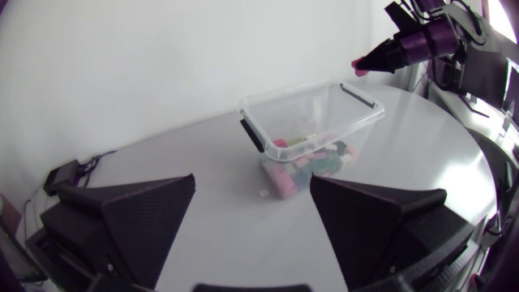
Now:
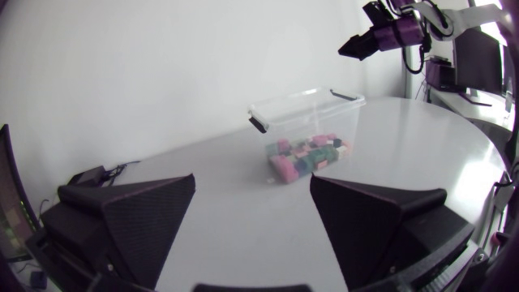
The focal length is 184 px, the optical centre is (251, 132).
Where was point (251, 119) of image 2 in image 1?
[243, 122]
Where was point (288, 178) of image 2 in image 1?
[285, 193]
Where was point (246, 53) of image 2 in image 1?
[238, 25]
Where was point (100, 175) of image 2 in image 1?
[76, 171]
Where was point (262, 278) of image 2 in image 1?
out of view
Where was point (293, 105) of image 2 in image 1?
[294, 99]
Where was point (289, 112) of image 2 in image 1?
[290, 108]
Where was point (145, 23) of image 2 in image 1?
out of view
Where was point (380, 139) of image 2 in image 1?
[384, 144]
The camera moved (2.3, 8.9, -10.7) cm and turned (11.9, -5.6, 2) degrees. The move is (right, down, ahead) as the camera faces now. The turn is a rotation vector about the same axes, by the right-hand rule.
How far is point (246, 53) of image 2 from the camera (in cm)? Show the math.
Match in image 1: (238, 25)
Lens distortion: too large to triangulate
Estimated depth ≈ 70.9 cm
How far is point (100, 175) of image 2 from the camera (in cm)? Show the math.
Match in image 1: (76, 171)
Lens distortion: too large to triangulate
Estimated depth ≈ 59.1 cm
